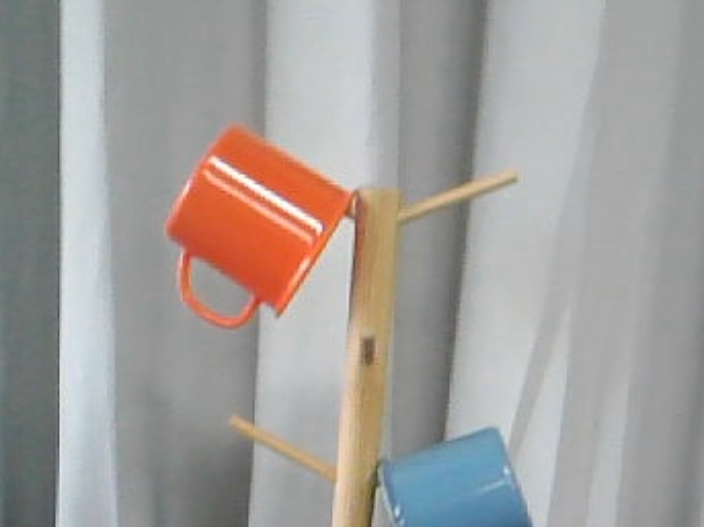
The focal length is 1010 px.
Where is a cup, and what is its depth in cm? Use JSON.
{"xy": [255, 212], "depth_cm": 47.0}
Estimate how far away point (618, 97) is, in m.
0.61
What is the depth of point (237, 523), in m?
0.74
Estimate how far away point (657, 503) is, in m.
0.71
